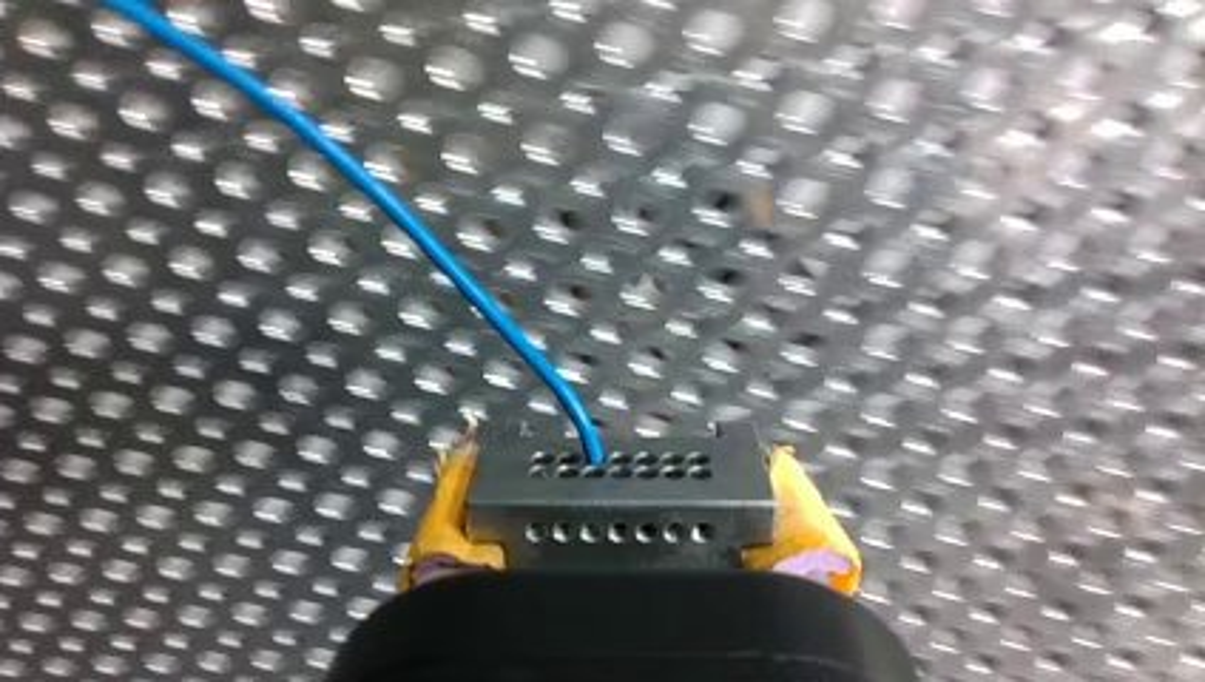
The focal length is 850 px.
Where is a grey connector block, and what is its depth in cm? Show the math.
Position in the image: (672, 507)
Edge pixels: (469, 499), (771, 495)
Size in the image = √((771 − 469)² + (499 − 495)²) = 302 px
Real size ≈ 4.1 cm
Depth = focal length × real size ÷ size in the image = 850 × 4.1 ÷ 302 = 11.5 cm
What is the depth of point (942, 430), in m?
0.23
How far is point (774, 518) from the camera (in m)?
0.12
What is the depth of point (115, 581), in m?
0.28
